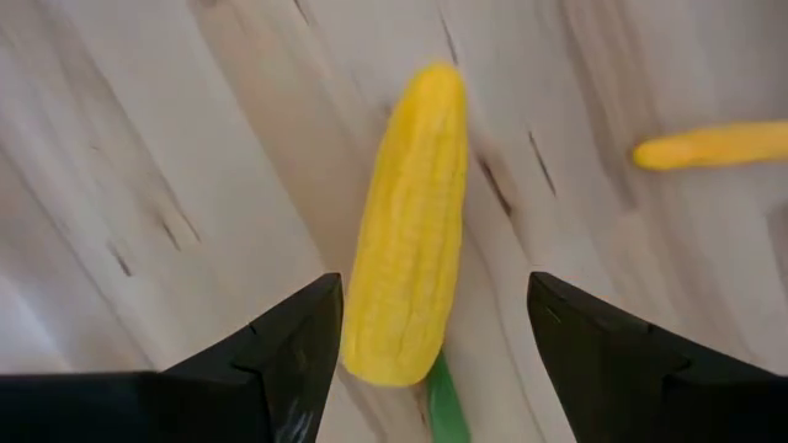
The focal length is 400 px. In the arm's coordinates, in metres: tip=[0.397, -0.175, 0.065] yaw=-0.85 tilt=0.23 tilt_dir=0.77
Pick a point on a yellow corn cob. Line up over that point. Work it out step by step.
Yellow corn cob: at (400, 291)
Spot straight below the gripper: (432, 271)
Error right in the image ≈ -0.010 m
Error up in the image ≈ -0.006 m
Image right, in the arm's axes = (cos(yaw), sin(yaw)) = (cos(-0.85), sin(-0.85)) = (0.660, -0.751)
Image up, in the arm's axes = (-sin(yaw), cos(yaw)) = (0.751, 0.660)
Move = error right * image right + error up * image up = -0.010 * (0.660, -0.751) + (-0.006) * (0.751, 0.660) = (-0.011, 0.004) m
New position = tip + move = (0.397, -0.175) + (-0.011, 0.004) = (0.386, -0.171) m
Length of the move = sqrt((-0.011)^2 + 0.004^2) = 0.012 m
Lined up to begin with (within 0.02 m)? 0.012 < 0.02, so yes
